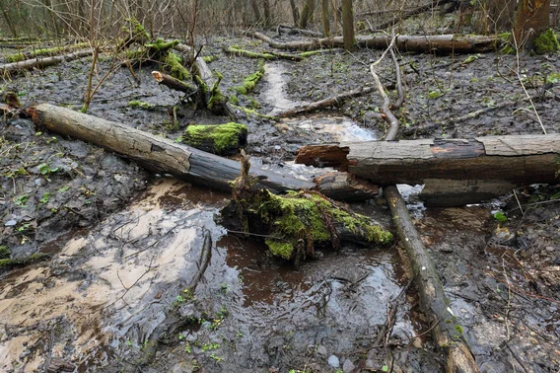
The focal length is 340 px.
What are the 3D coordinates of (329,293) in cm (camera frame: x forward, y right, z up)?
(315, 46, -99)

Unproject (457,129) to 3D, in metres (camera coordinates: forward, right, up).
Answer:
(5.75, 3.01, 0.96)

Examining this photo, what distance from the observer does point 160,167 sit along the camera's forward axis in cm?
505

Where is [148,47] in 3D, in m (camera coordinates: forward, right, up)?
(8.37, -3.29, 3.46)

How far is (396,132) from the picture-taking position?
5.39 meters

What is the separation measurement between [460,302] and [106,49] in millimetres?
7351

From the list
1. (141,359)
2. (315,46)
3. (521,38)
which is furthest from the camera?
(315,46)

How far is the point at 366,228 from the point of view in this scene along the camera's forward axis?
12.2 ft

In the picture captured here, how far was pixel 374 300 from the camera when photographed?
306 cm

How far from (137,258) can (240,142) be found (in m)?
2.95

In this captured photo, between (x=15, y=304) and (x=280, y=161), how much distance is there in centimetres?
393

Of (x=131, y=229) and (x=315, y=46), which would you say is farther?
(x=315, y=46)

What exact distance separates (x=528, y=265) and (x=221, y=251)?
3.06 m

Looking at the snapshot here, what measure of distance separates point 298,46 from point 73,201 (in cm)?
1345

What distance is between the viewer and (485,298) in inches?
117

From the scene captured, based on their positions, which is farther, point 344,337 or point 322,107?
point 322,107

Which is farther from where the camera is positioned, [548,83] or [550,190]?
[548,83]

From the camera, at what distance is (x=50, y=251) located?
3796mm

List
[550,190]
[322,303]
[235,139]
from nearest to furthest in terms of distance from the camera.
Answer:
[322,303] → [550,190] → [235,139]

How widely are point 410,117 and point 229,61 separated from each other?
29.7 ft

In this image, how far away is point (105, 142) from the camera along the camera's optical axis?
5.29m

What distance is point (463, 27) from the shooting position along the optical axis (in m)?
11.3

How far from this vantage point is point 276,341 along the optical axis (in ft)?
8.83
